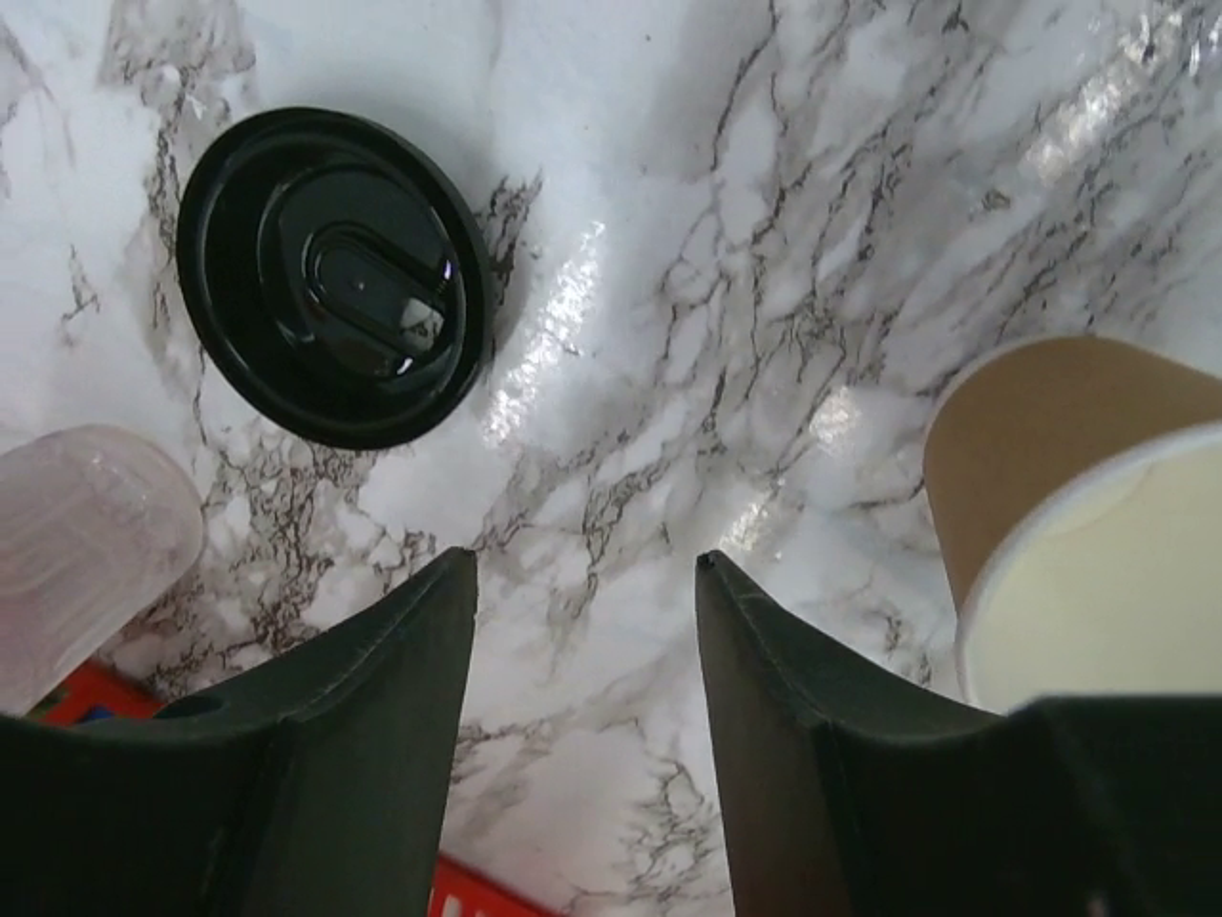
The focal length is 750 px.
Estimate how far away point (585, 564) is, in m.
0.254
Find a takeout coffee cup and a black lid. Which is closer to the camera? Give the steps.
Takeout coffee cup: at (1075, 447), depth ≈ 13.5 cm
Black lid: at (333, 256), depth ≈ 21.3 cm
Comparison: 13.5 < 21.3
Closer: takeout coffee cup
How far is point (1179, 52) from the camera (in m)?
0.169
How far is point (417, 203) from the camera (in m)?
0.194
